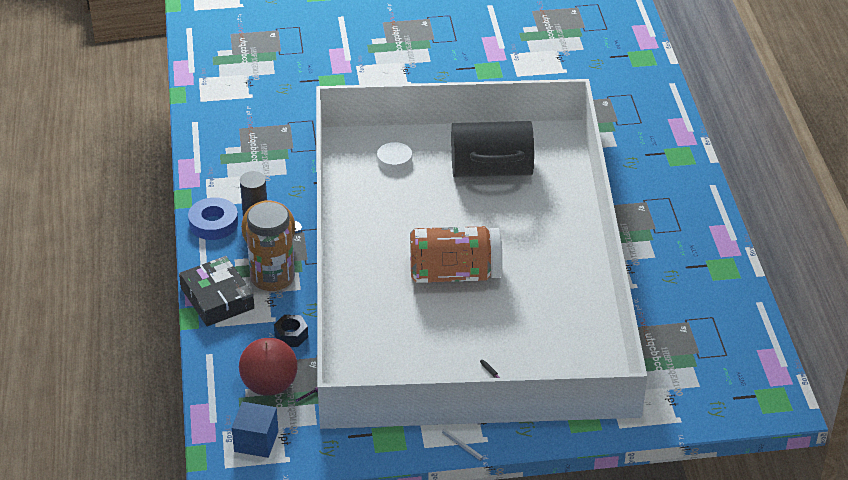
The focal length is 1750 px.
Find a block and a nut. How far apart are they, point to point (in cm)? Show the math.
Block: at (255, 429), depth ≈ 209.7 cm
Nut: at (291, 325), depth ≈ 228.0 cm
Gap across the image ≈ 12.0 cm
Depth gap = 228.0 - 209.7 = 18.3 cm
Total distance = √(gap across the image² + depth gap²) = √(12.0² + 18.3²) = 21.9 cm
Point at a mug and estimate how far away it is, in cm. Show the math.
Position in the image: (492, 149)
Edges: (451, 150), (533, 147)
Apparent span = √((533 - 451)² + (150 - 147)²) = 82 px
Actual span ≈ 11.6 cm
Depth = focal length × actual span / apparent span = 1750 × 11.6 / 82 = 247.6 cm
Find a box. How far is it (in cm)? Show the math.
Position in the image: (216, 291)
Edges: (190, 300), (243, 280)
Apparent span = √((243 - 190)² + (300 - 280)²) = 57 px
Actual span ≈ 7.5 cm
Depth = focal length × actual span / apparent span = 1750 × 7.5 / 57 = 230.3 cm
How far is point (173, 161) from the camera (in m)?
2.54
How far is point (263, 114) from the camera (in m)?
2.62
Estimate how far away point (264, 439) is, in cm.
210.0
